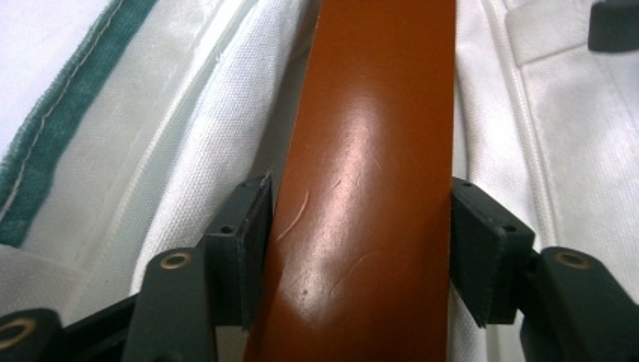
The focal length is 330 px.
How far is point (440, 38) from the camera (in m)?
0.096
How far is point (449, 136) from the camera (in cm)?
8.8
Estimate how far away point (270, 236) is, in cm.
8.1
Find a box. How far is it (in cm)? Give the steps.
Position in the image: (368, 187)
Edge pixels: (282, 179), (450, 183)
Size in the image = √((450 − 282)² + (183 − 179)²) = 168 px
Physical size ≈ 4.3 cm
Depth = focal length × physical size / size in the image = 330 × 4.3 / 168 = 8.4 cm
